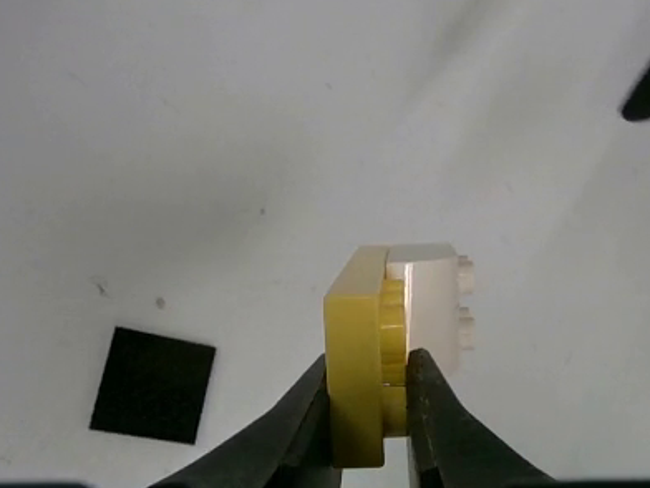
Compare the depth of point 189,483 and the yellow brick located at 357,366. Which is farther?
I'd go with the yellow brick located at 357,366.
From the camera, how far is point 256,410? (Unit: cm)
33.3 cm.
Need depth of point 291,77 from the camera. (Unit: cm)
About 37.4 cm from the camera.
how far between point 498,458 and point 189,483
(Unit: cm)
About 4.0 cm apart.
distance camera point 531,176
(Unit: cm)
That's 42.0 cm.
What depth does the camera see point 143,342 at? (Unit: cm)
31.9 cm, roughly.
